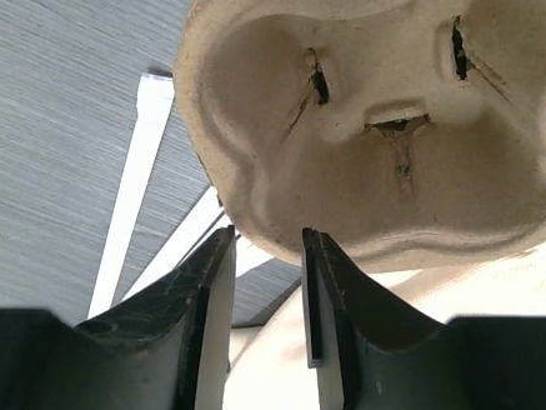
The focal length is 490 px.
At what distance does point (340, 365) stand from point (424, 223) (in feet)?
0.28

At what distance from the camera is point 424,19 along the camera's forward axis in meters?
0.14

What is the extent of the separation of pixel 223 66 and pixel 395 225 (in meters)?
0.07

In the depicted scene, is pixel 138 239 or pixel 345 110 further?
pixel 138 239

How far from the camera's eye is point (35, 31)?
0.18m

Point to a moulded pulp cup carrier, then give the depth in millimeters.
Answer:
(402, 106), 159 millimeters

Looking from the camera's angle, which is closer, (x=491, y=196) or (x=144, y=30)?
(x=491, y=196)

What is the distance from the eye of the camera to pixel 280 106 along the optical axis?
0.14m

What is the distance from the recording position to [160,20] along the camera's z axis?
17.5cm

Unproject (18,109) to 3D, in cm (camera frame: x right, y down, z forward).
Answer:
(-11.2, -4.2, 21.3)

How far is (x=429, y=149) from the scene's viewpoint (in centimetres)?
16.0

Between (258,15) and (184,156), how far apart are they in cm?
12.7

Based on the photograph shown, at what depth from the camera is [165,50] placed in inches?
7.22

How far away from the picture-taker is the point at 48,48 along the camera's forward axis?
189 millimetres

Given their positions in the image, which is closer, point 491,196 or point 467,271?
point 491,196

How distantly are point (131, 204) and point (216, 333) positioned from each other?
15.2cm

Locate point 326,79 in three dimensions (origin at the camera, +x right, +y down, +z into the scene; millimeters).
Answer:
(17, -40, 153)

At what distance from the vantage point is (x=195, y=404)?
0.273ft
